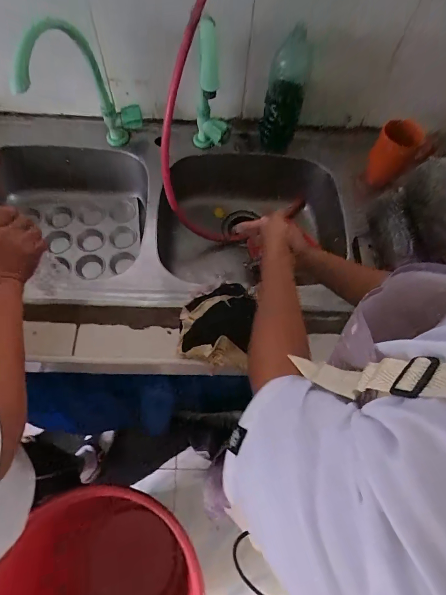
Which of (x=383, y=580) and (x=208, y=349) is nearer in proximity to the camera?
(x=383, y=580)

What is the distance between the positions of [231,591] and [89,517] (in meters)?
0.504

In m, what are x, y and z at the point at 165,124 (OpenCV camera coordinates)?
(-0.096, -0.291, 0.584)

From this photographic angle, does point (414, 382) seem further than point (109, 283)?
No

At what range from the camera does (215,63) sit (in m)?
0.625

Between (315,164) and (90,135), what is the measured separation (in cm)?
55.9

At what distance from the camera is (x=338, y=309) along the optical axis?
0.639 m

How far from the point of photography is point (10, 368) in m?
0.431

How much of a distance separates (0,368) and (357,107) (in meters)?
0.863

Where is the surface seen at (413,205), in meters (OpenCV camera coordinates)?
(0.348, -0.168, 0.634)

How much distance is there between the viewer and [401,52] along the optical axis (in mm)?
729

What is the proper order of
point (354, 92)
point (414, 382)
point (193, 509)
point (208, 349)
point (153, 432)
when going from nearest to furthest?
point (414, 382), point (208, 349), point (354, 92), point (193, 509), point (153, 432)

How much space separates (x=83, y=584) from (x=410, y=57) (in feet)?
4.805

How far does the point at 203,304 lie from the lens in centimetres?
62.3

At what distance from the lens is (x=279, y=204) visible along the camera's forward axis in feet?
2.968

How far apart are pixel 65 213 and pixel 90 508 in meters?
0.840

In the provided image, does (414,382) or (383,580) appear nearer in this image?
(383,580)

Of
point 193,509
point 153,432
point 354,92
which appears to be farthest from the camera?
point 153,432

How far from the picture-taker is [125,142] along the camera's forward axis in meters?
0.811

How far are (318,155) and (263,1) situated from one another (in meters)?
0.324

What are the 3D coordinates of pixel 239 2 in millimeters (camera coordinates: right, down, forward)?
(27, -482, 567)

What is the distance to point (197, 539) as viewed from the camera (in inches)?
41.98

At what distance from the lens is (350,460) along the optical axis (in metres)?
0.187
